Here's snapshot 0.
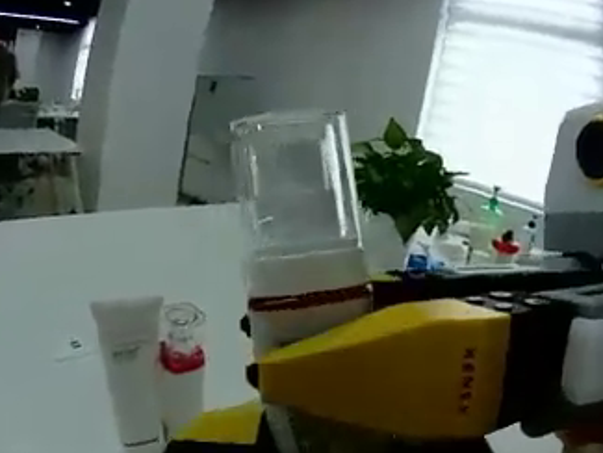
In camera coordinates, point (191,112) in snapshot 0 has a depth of 350.5 cm.
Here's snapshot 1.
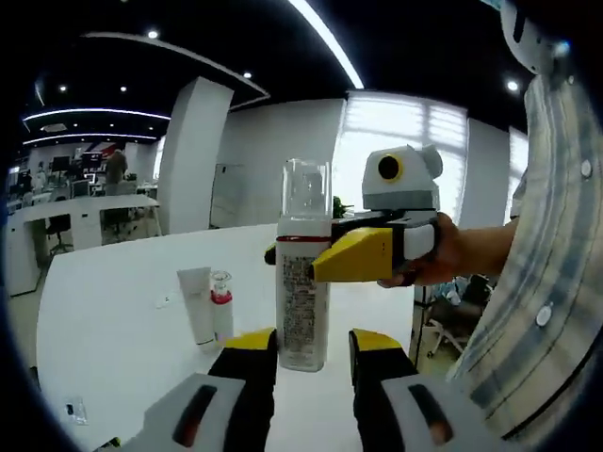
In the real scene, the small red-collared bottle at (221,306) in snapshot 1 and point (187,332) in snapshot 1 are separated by 14.9 cm, point to point.
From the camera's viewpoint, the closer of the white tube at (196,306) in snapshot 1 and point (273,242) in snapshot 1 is the white tube at (196,306) in snapshot 1.
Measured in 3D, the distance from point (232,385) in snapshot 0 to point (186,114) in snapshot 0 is 261.9 cm.
